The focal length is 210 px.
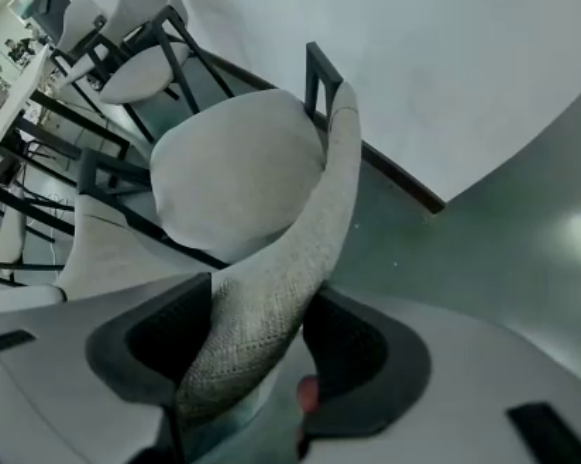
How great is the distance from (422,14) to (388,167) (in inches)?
21.27

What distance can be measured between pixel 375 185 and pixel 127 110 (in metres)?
1.244

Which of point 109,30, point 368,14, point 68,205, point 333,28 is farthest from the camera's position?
point 68,205

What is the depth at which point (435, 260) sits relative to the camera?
2.466ft

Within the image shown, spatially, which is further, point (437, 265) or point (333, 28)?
point (437, 265)

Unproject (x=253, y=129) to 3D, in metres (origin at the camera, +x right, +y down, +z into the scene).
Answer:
(-0.083, -0.234, 0.443)

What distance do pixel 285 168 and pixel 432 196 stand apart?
0.590 meters

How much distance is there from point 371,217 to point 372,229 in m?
0.043

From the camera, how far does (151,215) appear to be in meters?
0.964

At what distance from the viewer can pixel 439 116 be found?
42.3cm

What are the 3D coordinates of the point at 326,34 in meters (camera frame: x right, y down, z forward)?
(0.119, -0.518, 0.421)

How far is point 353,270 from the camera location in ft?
2.580

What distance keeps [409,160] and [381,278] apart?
1.371 feet

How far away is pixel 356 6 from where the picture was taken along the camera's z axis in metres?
0.300

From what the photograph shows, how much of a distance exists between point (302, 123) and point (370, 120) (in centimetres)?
33.2

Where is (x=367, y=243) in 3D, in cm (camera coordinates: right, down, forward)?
(28.2, 4.7, 79.3)

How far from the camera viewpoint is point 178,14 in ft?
1.382

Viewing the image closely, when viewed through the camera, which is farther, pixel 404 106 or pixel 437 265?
pixel 437 265

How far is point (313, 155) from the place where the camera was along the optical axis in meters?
0.405

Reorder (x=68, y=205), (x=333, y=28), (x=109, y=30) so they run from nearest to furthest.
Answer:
(x=333, y=28) → (x=109, y=30) → (x=68, y=205)

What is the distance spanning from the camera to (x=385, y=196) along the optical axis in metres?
0.804

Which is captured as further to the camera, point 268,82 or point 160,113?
point 160,113

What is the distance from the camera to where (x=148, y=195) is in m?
0.975
